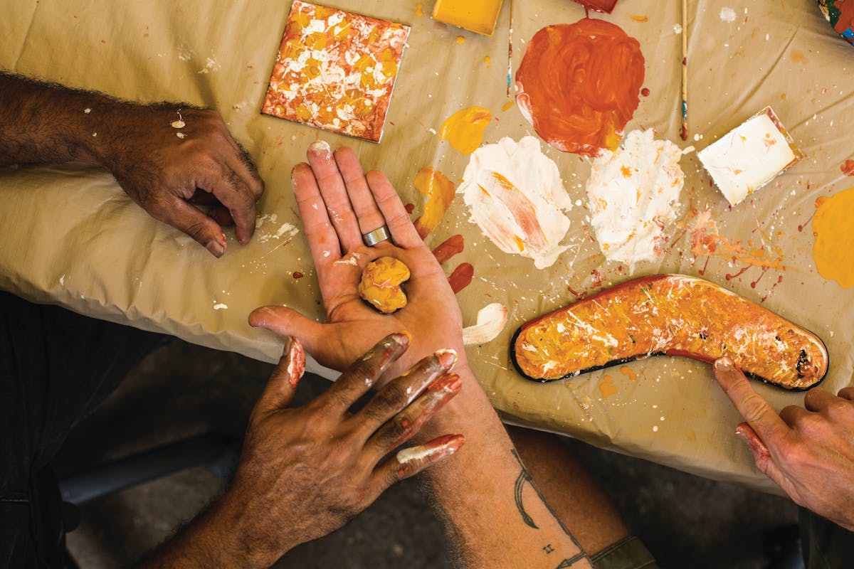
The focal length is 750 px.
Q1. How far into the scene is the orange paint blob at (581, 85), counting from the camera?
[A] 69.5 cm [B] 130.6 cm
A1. A

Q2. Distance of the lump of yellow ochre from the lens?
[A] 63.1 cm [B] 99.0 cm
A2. A

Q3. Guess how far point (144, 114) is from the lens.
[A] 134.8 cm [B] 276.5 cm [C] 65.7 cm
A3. C

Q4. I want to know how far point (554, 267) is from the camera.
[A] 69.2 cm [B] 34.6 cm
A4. A

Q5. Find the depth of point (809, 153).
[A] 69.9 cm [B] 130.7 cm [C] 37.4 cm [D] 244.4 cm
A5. A

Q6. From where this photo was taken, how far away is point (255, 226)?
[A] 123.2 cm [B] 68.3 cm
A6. B

